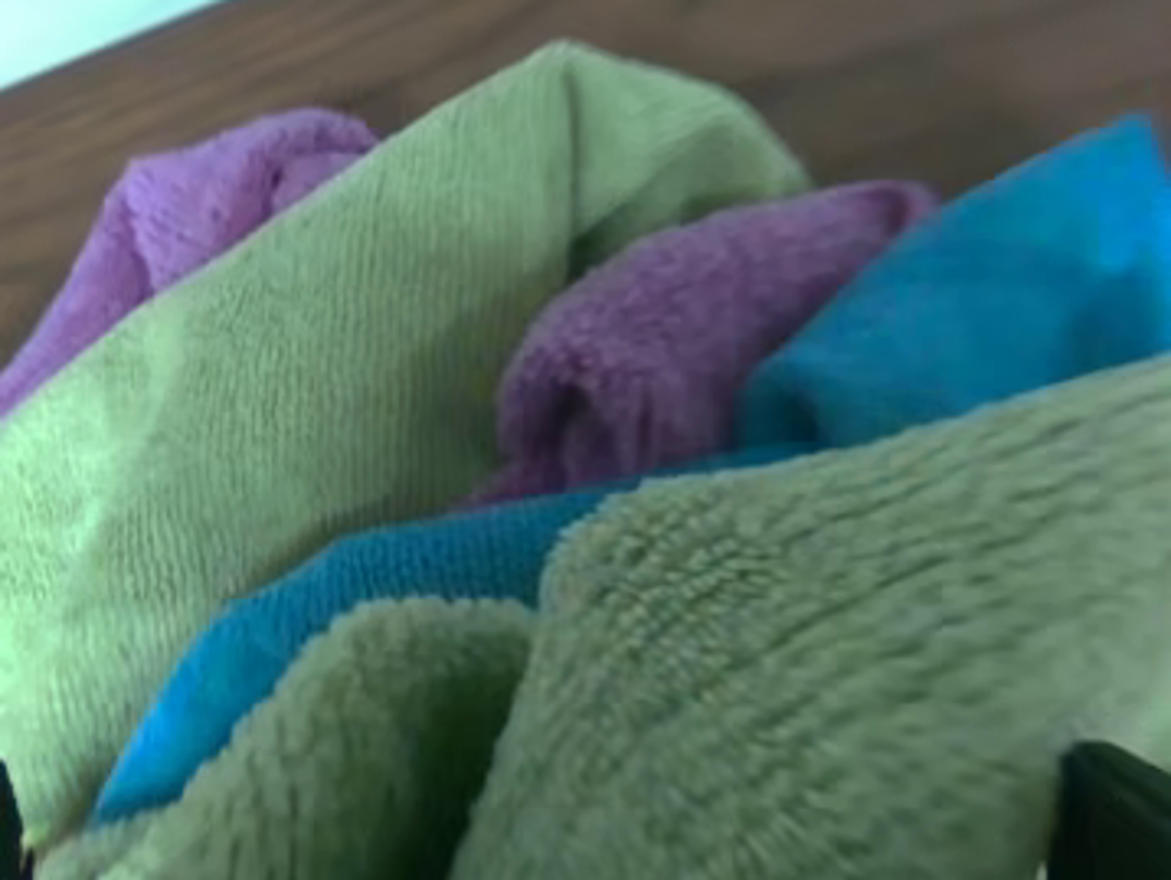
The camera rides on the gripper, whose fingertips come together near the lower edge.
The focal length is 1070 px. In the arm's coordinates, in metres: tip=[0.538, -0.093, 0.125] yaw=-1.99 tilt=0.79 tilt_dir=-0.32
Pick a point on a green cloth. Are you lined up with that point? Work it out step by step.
Green cloth: pixel (266, 423)
Where the gripper would land if lowered vertically: (578, 844)
Error right in the image ≈ -0.046 m
Error up in the image ≈ 0.064 m
Image right, in the arm's axes = (cos(yaw), sin(yaw)) = (cos(-1.99), sin(-1.99)) = (-0.407, -0.913)
Image up, in the arm's axes = (-sin(yaw), cos(yaw)) = (0.913, -0.407)
Move = error right · image right + error up · image up = -0.046 · (-0.407, -0.913) + 0.064 · (0.913, -0.407) = (0.077, 0.016) m
New position = tip + move = (0.538, -0.093) + (0.077, 0.016) = (0.615, -0.077) m
Distance to move = √(0.077² + 0.016²) = 0.079 m
Lined up (within 0.02 m)? 0.079 ≥ 0.02, so no
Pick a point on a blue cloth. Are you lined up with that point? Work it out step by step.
Blue cloth: pixel (1058, 279)
Where the gripper would land if lowered vertically: (578, 844)
Error right in the image ≈ 0.072 m
Error up in the image ≈ 0.074 m
Image right, in the arm's axes = (cos(yaw), sin(yaw)) = (cos(-1.99), sin(-1.99)) = (-0.407, -0.913)
Image up, in the arm's axes = (-sin(yaw), cos(yaw)) = (0.913, -0.407)
Move = error right · image right + error up · image up = 0.072 · (-0.407, -0.913) + 0.074 · (0.913, -0.407) = (0.038, -0.096) m
New position = tip + move = (0.538, -0.093) + (0.038, -0.096) = (0.576, -0.189) m
Distance to move = √(0.038² + (-0.096)²) = 0.103 m
Lined up (within 0.02 m)? 0.103 ≥ 0.02, so no
